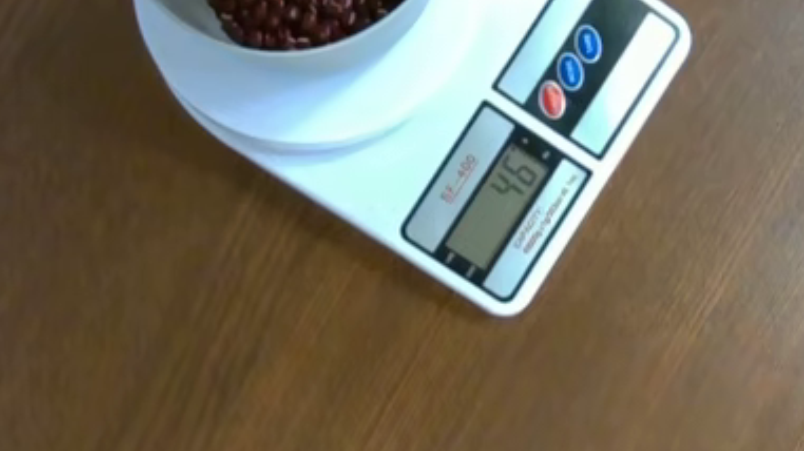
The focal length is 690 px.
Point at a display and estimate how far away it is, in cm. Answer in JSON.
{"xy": [515, 178], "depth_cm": 29.1}
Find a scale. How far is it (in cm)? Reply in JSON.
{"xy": [458, 140], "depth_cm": 28.9}
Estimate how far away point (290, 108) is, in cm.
27.2
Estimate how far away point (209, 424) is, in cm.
30.7
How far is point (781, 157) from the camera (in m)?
0.307
